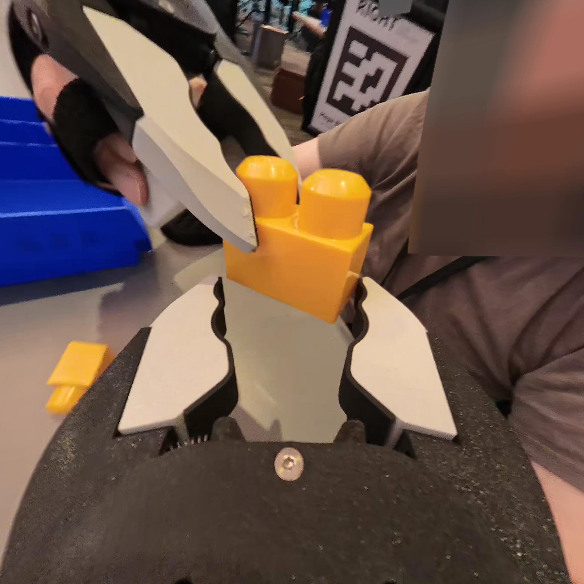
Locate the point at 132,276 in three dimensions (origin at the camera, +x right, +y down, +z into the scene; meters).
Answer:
(-0.206, -0.020, 0.317)

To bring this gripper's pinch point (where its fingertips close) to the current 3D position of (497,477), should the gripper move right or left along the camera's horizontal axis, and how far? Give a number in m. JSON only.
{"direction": "right", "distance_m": 0.044}

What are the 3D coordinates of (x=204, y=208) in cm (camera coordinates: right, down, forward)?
(-3.2, -3.1, 9.1)

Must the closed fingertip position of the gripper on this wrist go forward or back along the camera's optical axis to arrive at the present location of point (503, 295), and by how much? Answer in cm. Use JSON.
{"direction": "forward", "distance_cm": 12.4}

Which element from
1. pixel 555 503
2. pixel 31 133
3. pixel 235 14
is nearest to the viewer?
pixel 555 503

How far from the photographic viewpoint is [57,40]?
0.073 metres

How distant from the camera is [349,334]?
0.368 meters

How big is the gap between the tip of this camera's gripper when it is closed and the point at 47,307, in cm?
29.1

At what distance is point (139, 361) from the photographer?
0.075 metres

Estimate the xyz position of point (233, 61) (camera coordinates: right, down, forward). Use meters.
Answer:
(-0.031, -0.120, 0.128)

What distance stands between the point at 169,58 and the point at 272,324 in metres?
0.278

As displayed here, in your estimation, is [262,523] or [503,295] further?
[503,295]

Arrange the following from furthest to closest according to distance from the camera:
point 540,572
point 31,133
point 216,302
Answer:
point 31,133 > point 216,302 > point 540,572

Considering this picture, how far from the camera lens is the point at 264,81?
305.3 cm

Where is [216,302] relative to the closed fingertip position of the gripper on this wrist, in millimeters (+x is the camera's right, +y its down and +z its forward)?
(-31, 12, -42)

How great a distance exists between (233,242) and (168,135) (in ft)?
0.134

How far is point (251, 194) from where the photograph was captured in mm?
99

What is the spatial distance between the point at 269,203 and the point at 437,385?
86 mm

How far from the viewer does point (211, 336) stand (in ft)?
0.280

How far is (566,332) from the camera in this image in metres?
0.238

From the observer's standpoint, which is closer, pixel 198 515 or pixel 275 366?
pixel 198 515

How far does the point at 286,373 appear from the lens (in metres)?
0.304

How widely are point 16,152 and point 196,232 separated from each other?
0.242 metres

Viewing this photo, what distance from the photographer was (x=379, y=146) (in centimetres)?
33.5

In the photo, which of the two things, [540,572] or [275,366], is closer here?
[540,572]

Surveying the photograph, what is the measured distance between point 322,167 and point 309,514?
1.297ft

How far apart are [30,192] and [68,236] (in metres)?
0.188
